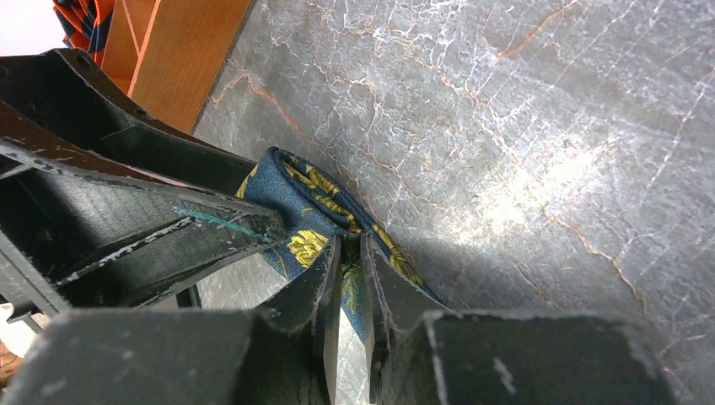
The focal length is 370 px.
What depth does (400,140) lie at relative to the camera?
5.77 inches

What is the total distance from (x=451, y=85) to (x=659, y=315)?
9.2cm

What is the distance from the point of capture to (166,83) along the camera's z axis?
0.819 feet

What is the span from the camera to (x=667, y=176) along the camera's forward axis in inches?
3.53

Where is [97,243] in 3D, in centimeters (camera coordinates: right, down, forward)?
(-9.8, 1.5, 13.7)

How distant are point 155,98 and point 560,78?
25.3 cm

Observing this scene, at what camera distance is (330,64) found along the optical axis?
17.7 cm

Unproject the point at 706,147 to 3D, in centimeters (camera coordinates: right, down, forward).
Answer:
(8.2, -1.3, 8.5)

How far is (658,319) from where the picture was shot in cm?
9.1

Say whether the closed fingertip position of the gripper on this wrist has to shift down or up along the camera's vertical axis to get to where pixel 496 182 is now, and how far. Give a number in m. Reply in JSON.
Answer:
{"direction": "up", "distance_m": 0.024}

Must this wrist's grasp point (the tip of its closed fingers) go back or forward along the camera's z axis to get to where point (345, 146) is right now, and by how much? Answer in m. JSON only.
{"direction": "forward", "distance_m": 0.020}

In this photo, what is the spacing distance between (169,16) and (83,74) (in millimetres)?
77

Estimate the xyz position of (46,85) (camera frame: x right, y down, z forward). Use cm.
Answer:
(-13.5, -5.2, 15.8)

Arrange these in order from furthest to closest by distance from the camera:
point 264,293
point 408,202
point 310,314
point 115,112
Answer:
point 264,293
point 115,112
point 408,202
point 310,314

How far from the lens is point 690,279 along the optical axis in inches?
3.41

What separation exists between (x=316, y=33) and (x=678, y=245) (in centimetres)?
16.8

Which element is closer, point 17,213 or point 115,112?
point 17,213

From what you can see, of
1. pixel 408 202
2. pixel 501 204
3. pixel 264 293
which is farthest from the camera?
pixel 264 293

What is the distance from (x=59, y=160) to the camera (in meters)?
0.117

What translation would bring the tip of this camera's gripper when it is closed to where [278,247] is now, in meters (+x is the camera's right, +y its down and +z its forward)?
(-0.032, 0.002, 0.008)

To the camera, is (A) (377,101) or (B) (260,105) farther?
(B) (260,105)

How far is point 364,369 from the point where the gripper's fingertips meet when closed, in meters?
0.057

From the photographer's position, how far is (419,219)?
0.140 meters

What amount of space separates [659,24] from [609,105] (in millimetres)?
21

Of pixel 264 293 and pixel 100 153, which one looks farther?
pixel 264 293

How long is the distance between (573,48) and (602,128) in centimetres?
2.5

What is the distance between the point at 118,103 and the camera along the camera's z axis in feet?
0.552
